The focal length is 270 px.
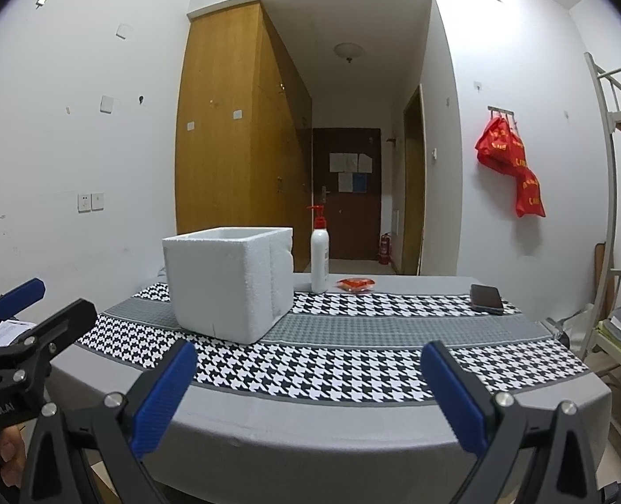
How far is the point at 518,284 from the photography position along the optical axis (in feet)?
4.463

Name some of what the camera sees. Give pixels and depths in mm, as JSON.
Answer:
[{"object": "phone", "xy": [487, 298], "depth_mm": 518}, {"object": "pump bottle", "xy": [319, 255], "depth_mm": 601}]

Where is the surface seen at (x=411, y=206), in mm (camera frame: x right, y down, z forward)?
(1121, -511, 2845)

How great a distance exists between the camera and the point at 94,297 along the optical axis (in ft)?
3.335

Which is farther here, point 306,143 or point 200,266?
point 306,143

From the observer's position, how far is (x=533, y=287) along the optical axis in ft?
4.398

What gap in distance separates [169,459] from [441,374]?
0.323m

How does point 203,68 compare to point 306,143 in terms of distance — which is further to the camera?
point 306,143

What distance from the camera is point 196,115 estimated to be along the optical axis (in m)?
1.582

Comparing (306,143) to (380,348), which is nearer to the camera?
(380,348)

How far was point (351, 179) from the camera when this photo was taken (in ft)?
13.021

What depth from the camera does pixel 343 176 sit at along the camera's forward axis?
13.055 ft

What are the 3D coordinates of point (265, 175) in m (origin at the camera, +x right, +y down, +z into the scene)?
(-0.326, -0.565, 1.908)

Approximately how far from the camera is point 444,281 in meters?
0.686

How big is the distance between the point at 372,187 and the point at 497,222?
274.5 centimetres

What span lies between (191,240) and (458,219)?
1.499 metres

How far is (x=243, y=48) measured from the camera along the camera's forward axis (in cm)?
143.9

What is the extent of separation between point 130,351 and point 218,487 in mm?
251
